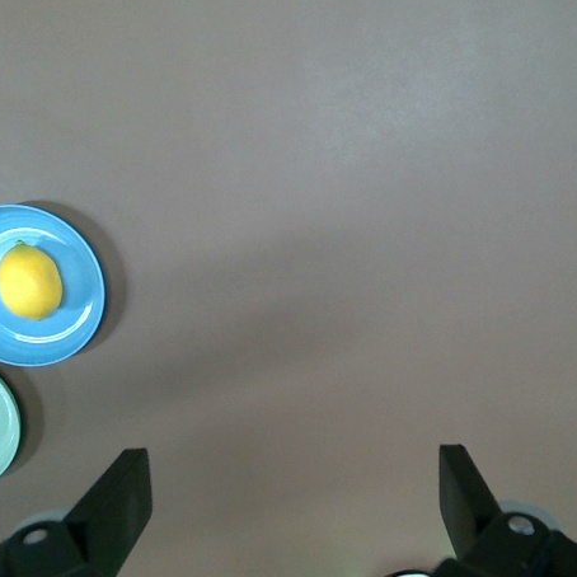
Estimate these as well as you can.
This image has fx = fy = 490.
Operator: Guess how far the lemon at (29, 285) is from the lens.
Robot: 548 millimetres
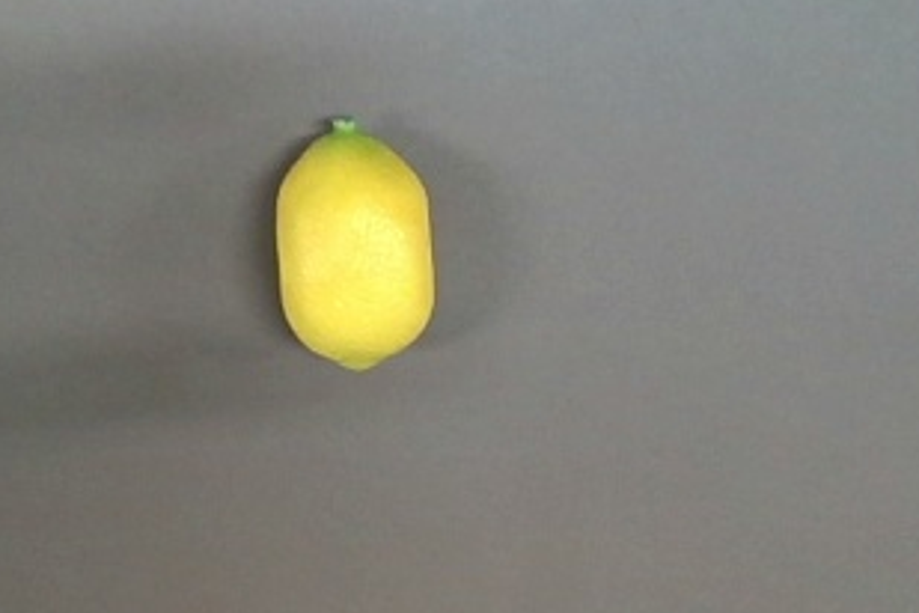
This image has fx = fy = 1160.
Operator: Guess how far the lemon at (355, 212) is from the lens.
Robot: 403 millimetres
